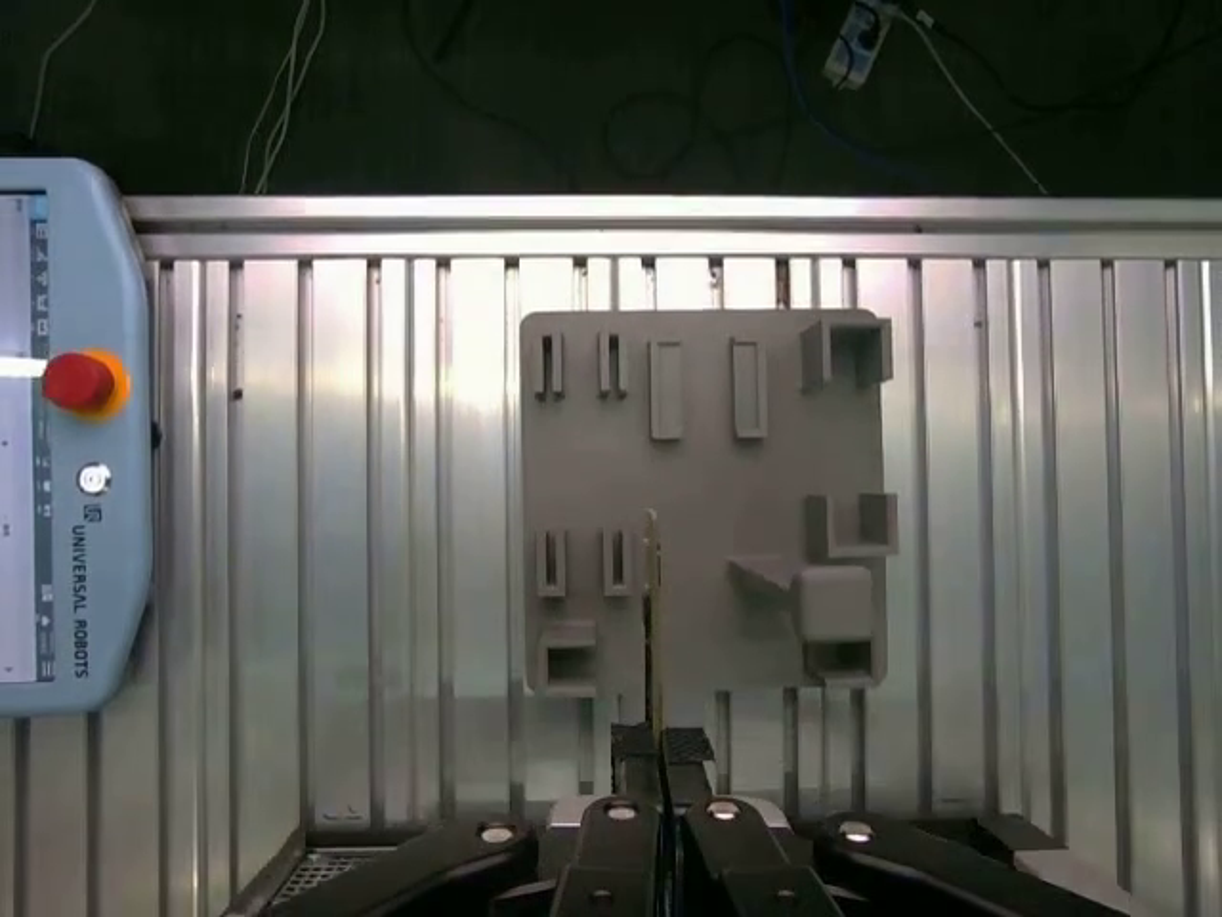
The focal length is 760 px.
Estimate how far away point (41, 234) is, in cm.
40.0
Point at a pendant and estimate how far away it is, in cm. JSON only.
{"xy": [60, 438], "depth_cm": 39.4}
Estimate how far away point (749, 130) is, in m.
1.289
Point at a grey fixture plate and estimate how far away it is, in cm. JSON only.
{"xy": [699, 497], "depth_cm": 43.2}
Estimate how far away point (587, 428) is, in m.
0.432
